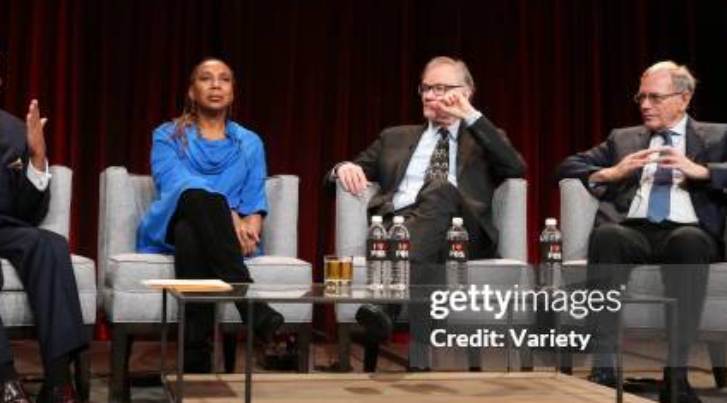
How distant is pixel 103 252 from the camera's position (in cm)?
316

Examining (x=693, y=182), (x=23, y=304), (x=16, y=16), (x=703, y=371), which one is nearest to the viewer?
(x=23, y=304)

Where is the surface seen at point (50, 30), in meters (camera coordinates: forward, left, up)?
(4.54, 1.45, 0.79)

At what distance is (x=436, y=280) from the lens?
3018 millimetres

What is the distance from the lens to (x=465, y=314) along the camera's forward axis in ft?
7.74

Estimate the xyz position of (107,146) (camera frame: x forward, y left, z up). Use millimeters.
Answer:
(4616, 1205, 258)

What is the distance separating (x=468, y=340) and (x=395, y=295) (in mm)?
623

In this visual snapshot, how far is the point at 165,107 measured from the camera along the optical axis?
4.69 m

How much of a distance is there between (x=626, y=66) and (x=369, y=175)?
2338 mm

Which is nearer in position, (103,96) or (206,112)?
(206,112)

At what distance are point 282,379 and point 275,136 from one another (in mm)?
2541

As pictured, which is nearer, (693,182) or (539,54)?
(693,182)

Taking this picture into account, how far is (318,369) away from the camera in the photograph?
357 cm

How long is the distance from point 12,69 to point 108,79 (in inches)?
17.0

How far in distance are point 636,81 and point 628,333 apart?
8.56 feet

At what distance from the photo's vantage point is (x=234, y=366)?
330 cm

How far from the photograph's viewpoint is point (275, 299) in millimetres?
1990

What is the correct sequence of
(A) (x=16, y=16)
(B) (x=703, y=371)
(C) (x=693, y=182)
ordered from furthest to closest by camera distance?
(A) (x=16, y=16) > (B) (x=703, y=371) > (C) (x=693, y=182)

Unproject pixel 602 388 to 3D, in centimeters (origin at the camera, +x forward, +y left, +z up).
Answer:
(240, -57, -45)

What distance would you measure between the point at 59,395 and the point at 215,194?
811 millimetres

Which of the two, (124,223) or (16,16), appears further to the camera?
(16,16)

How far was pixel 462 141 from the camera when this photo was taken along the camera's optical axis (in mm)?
3338

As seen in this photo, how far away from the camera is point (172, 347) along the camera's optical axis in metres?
4.29
